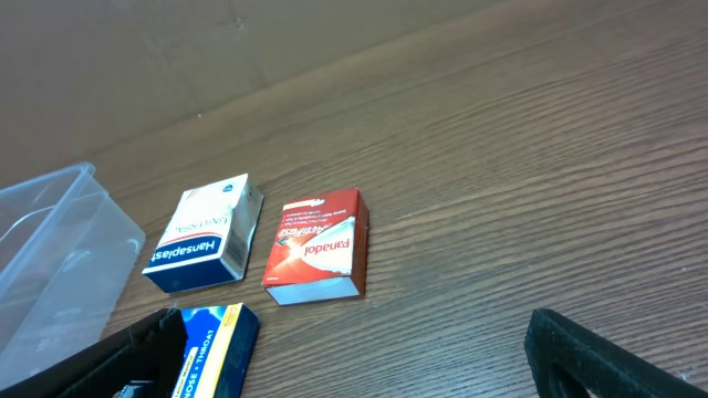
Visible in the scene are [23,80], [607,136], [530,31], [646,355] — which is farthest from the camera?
[23,80]

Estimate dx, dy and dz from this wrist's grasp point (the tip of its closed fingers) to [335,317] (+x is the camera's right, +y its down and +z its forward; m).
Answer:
(-0.011, 0.051, 0.162)

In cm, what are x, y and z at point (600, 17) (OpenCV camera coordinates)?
(30.2, -21.9, 43.0)

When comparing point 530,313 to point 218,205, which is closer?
point 530,313

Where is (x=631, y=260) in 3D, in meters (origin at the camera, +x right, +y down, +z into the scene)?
(0.174, 0.039, 0.220)

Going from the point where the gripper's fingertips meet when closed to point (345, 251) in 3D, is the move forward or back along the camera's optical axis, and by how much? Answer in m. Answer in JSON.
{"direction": "forward", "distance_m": 0.163}

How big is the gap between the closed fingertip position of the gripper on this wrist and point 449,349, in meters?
0.15

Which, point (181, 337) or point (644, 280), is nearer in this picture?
point (181, 337)

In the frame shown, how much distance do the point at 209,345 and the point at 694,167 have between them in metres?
0.36

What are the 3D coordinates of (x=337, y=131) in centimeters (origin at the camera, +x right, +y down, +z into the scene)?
(-1.5, -8.0, 43.2)

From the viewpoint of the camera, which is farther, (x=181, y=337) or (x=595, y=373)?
(x=181, y=337)

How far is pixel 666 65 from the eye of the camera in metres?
0.33

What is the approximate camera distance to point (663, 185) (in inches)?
9.79

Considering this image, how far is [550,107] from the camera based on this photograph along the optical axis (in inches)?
13.49

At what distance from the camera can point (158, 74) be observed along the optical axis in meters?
0.57

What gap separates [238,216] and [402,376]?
196mm

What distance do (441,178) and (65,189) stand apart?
367 mm

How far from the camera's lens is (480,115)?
36.8 centimetres

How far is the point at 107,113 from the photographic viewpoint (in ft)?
1.99

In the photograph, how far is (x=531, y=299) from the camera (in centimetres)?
22.3

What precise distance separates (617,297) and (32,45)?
763mm

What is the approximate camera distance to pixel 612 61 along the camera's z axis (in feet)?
1.19

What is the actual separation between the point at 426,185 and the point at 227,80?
424mm

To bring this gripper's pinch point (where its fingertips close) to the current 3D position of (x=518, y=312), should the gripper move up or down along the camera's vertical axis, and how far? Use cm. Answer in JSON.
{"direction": "down", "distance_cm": 3.6}

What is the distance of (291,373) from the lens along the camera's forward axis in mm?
238

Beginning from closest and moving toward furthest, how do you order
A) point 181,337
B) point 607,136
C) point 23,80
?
1. point 181,337
2. point 607,136
3. point 23,80

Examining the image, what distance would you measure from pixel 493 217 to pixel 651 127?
0.15m
